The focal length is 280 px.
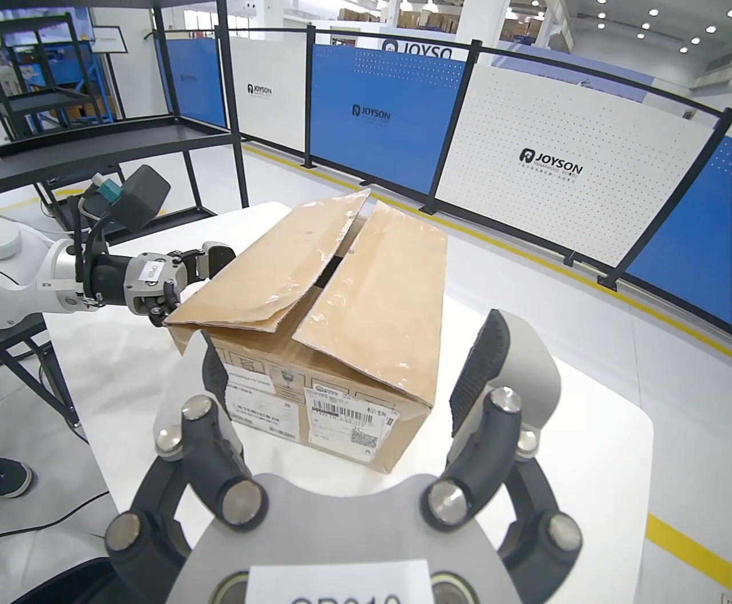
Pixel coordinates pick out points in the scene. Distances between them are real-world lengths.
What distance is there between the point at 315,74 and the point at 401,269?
2954 mm

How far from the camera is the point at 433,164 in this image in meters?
2.292

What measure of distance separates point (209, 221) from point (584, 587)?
91.9 cm

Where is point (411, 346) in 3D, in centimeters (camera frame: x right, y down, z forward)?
(4.8, 3.9, 24.0)

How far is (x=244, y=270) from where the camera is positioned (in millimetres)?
293

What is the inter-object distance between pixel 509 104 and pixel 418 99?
2.239ft

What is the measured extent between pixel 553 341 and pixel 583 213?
1158mm

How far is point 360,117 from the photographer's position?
2393 millimetres

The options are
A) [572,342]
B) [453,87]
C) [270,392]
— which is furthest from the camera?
[453,87]

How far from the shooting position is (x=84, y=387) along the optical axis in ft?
1.157

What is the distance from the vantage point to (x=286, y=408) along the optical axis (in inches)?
11.20

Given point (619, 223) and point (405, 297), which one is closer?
point (405, 297)

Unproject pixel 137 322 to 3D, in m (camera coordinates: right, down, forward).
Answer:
(-0.354, 0.029, 0.442)

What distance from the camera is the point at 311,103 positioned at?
101.05 inches

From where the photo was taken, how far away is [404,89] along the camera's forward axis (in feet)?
6.855

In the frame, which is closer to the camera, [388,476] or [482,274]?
[388,476]

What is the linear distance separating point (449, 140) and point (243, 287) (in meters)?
2.419

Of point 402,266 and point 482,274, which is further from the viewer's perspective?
point 482,274

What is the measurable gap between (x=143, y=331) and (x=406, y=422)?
42.8 centimetres

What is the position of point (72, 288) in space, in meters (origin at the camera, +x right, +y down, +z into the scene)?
(-0.289, -0.017, 0.270)

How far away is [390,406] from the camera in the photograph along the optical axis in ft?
0.755

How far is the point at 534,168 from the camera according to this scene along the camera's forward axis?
6.279 feet

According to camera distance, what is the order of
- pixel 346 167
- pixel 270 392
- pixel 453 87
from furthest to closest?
pixel 346 167 → pixel 453 87 → pixel 270 392
